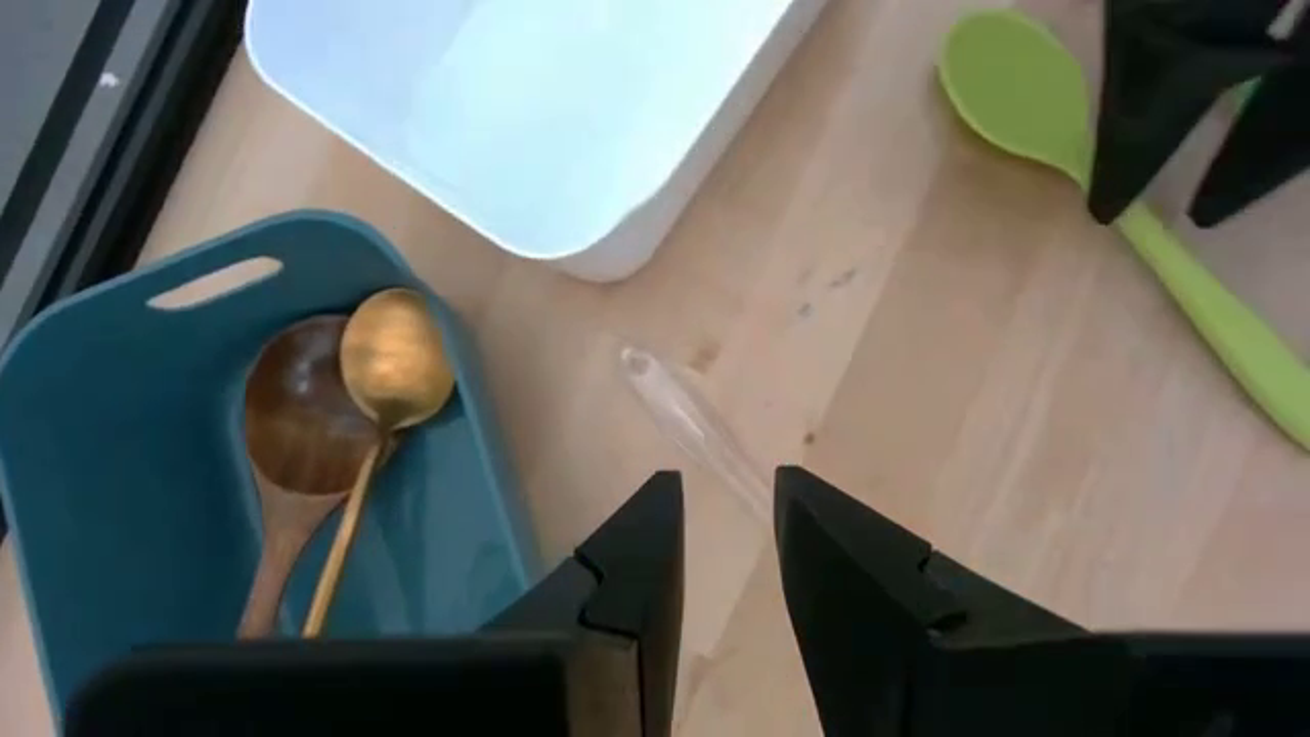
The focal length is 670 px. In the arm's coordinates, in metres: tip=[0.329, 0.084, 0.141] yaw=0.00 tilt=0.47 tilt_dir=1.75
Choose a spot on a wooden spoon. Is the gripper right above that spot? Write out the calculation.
Wooden spoon: pixel (287, 418)
Spot straight below the gripper: (721, 466)
Offset right in the image ≈ -0.162 m
Offset up in the image ≈ 0.018 m
Image right, in the arm's axes = (cos(yaw), sin(yaw)) = (cos(0.00), sin(0.00)) = (1.000, 0.000)
Image up, in the arm's axes = (-sin(yaw), cos(yaw)) = (0.000, 1.000)
Move = offset right × image right + offset up × image up = -0.162 × (1.000, 0.000) + 0.018 × (0.000, 1.000) = (-0.162, 0.018) m
Goal = tip + move = (0.329, 0.084) + (-0.162, 0.018) = (0.167, 0.102) m
Distance to move = √((-0.162)² + 0.018²) = 0.163 m
Lined up (within 0.02 m)? 0.163 ≥ 0.02, so no
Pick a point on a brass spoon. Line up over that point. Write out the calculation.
Brass spoon: pixel (394, 359)
Spot straight below the gripper: (721, 466)
Offset right in the image ≈ -0.120 m
Offset up in the image ≈ 0.040 m
Image right, in the arm's axes = (cos(yaw), sin(yaw)) = (cos(0.00), sin(0.00)) = (1.000, 0.000)
Image up, in the arm's axes = (-sin(yaw), cos(yaw)) = (0.000, 1.000)
Move = offset right × image right + offset up × image up = -0.120 × (1.000, 0.000) + 0.040 × (0.000, 1.000) = (-0.120, 0.040) m
Goal = tip + move = (0.329, 0.084) + (-0.120, 0.040) = (0.209, 0.124) m
Distance to move = √((-0.120)² + 0.040²) = 0.126 m
Lined up before the move (within 0.02 m)? 0.126 ≥ 0.02, so no
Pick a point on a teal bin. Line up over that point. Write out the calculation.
Teal bin: pixel (123, 428)
Spot straight below the gripper: (721, 466)
Offset right in the image ≈ -0.210 m
Offset up in the image ≈ 0.014 m
Image right, in the arm's axes = (cos(yaw), sin(yaw)) = (cos(0.00), sin(0.00)) = (1.000, 0.000)
Image up, in the arm's axes = (-sin(yaw), cos(yaw)) = (0.000, 1.000)
Move = offset right × image right + offset up × image up = -0.210 × (1.000, 0.000) + 0.014 × (0.000, 1.000) = (-0.210, 0.014) m
Goal = tip + move = (0.329, 0.084) + (-0.210, 0.014) = (0.119, 0.098) m
Distance to move = √((-0.210)² + 0.014²) = 0.210 m
Lined up before the move (within 0.02 m)? 0.210 ≥ 0.02, so no
